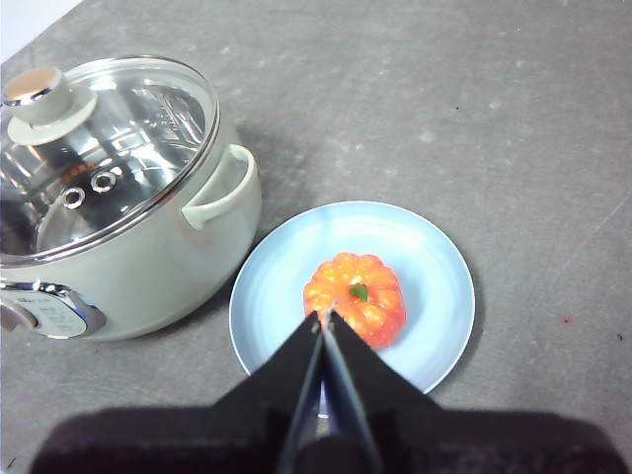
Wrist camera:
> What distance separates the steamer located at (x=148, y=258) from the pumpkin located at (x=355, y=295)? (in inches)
Around 5.9 inches
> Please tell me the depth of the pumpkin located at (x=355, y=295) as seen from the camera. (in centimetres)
Around 32.2 centimetres
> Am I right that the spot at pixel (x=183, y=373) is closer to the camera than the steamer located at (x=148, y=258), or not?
No
